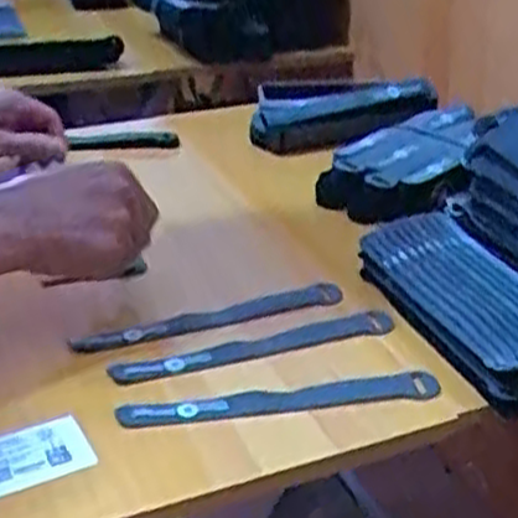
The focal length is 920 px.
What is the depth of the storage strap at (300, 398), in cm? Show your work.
Endpoints: (115, 416), (439, 383)
Physical span ≈ 20.4 cm
Apparent span = √((439 − 115)² + (416 − 383)²) = 326 px
Depth = focal length × physical span / apparent span = 920 × 20.4 / 326 = 57.6 cm
